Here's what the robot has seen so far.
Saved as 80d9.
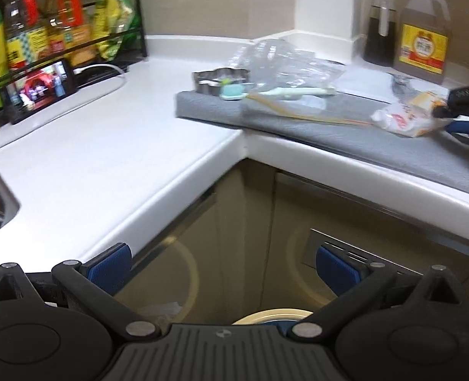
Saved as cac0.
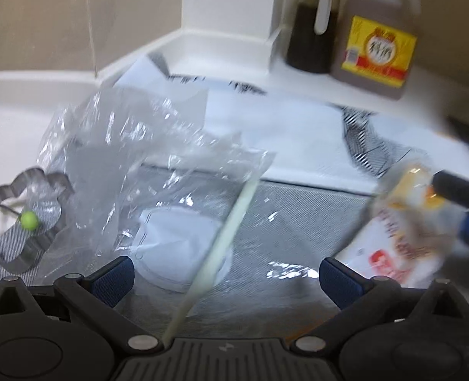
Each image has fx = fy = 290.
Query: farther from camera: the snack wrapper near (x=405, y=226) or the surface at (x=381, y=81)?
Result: The surface at (x=381, y=81).
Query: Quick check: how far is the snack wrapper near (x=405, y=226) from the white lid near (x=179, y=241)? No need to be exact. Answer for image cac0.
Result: 17 cm.
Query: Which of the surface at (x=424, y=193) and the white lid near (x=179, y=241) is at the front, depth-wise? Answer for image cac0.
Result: The white lid near (x=179, y=241).
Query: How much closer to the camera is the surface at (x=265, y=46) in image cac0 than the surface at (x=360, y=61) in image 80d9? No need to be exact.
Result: 21 cm.
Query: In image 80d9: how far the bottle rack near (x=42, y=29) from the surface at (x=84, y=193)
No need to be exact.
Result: 43 cm.
